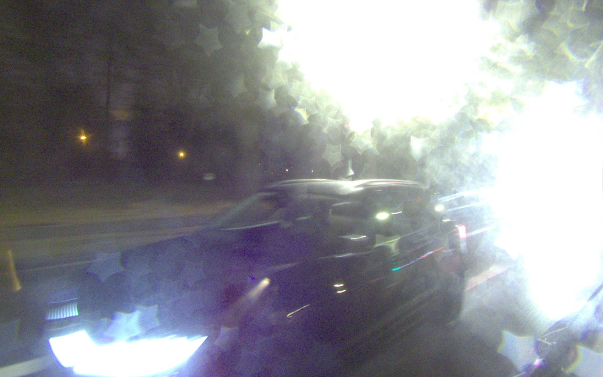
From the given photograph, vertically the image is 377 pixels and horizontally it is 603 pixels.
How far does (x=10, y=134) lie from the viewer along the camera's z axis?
1708 centimetres

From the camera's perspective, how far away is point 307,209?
3771mm

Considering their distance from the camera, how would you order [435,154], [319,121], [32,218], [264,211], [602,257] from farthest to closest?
[319,121], [435,154], [32,218], [602,257], [264,211]

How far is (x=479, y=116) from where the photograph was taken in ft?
83.1

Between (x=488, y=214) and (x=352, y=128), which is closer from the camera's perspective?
(x=488, y=214)

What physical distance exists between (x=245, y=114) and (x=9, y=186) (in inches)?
567

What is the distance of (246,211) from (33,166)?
16.6 metres

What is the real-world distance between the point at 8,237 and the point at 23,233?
44 centimetres

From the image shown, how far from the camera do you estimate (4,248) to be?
18.9 feet

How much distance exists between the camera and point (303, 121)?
90.4 feet

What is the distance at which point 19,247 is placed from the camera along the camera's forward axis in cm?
583

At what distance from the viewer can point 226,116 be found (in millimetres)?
10364

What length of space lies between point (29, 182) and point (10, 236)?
9.89 metres

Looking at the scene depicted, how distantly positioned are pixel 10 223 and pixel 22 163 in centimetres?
799

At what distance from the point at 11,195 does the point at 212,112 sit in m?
10.3

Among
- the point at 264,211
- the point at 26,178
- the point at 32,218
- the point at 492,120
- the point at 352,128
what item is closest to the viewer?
the point at 264,211

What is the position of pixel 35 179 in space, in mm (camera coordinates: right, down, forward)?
(-12546, -234, 14962)

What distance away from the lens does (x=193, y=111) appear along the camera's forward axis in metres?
11.0

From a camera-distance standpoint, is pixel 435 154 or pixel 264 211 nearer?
pixel 264 211

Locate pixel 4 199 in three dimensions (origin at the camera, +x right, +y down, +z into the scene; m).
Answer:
(-12.25, 0.57, 13.05)

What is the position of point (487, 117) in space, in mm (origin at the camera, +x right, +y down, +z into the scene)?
(15246, -5227, 25033)

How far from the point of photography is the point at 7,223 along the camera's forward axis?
28.4ft

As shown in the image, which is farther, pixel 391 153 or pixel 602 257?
pixel 391 153
